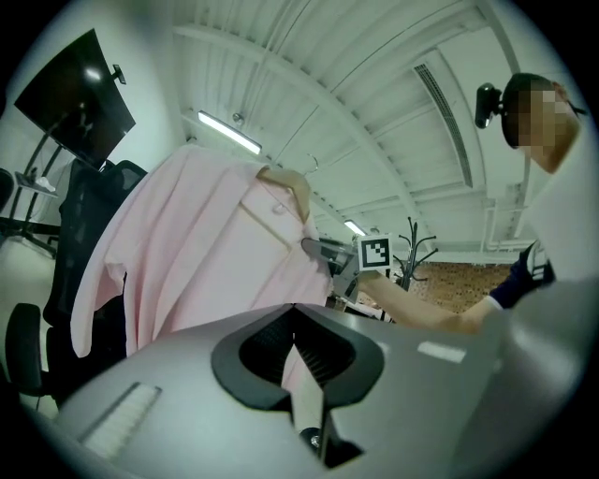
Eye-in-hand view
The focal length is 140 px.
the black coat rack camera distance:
0.76m
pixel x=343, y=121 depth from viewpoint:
1.25m
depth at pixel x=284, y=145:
2.11m
